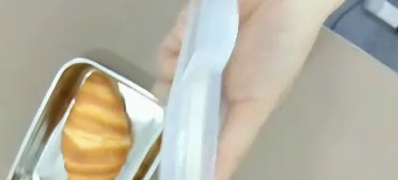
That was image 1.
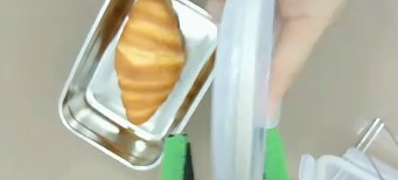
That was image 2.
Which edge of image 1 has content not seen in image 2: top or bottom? Top
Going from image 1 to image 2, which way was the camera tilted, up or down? Down
